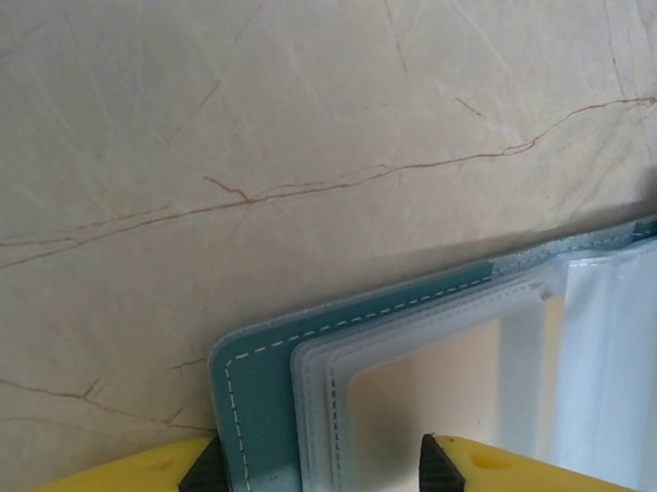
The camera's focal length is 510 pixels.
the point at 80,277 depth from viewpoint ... 72mm
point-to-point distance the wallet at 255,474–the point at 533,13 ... 98mm
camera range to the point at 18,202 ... 67mm
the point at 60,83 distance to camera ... 65mm
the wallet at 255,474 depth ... 88mm
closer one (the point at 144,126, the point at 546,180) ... the point at 144,126
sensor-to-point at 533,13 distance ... 96mm
